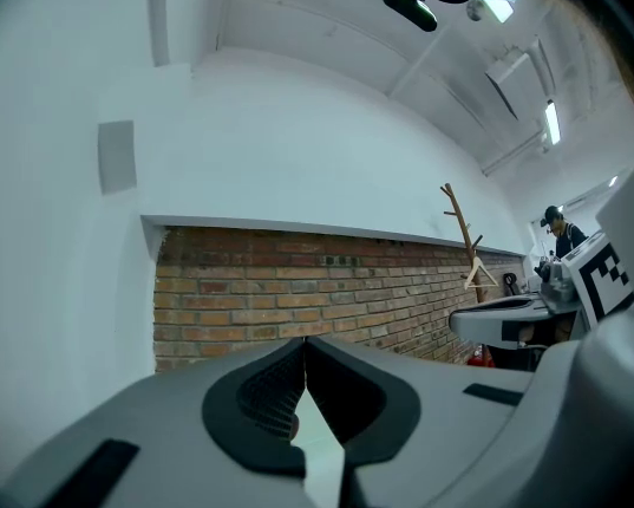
Q1. Find the depth of pixel (455, 216). [inches]
A1. 47.3

Q2. pixel (412, 101) or pixel (378, 115) nearer to camera
A2. pixel (378, 115)

Q3. Which is further into the scene, pixel (279, 92) or pixel (142, 154)?
A3. pixel (279, 92)

Q4. Estimate depth: pixel (286, 242). [inches]
A4. 29.9

Q5. Compute the depth of pixel (227, 158) in camera coordinates. [inches]
A5. 23.1

Q6. how far away is pixel (286, 242) from pixel (412, 101)
[inches]
A6. 92.8

